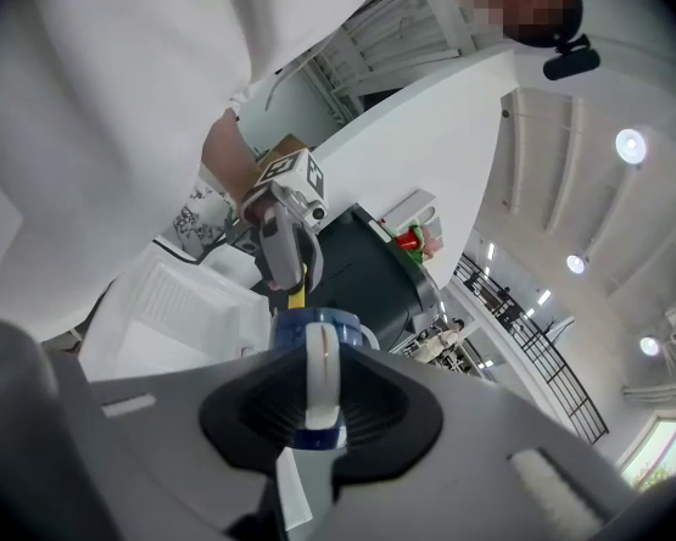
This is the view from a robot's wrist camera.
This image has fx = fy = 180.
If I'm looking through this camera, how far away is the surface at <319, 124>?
~2.861 meters

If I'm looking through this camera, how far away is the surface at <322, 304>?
~0.697 meters

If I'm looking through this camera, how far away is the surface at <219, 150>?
~0.218 meters

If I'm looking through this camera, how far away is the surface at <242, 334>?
~0.524 meters

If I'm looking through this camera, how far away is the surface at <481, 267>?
~5.125 meters

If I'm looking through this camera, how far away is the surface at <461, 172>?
~1.846 meters

